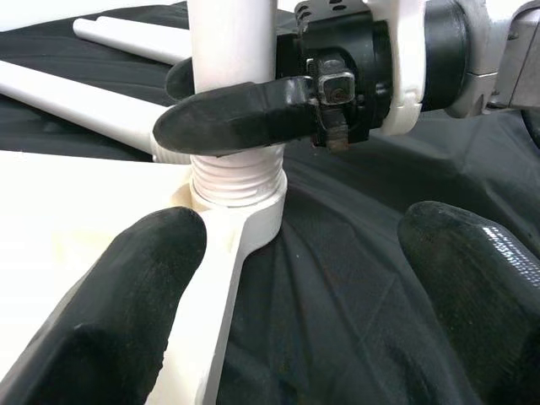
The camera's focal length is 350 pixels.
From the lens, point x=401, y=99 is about 13.9 centimetres away.
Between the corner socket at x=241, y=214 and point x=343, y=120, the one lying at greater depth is the corner socket at x=241, y=214.
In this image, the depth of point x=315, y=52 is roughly 14.0 centimetres.
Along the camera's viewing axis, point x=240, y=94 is 13.8 centimetres out.
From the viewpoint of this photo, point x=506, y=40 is 13.3 centimetres away.
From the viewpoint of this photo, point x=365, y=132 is 15.8 centimetres away.
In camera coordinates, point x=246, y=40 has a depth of 14.3 centimetres.
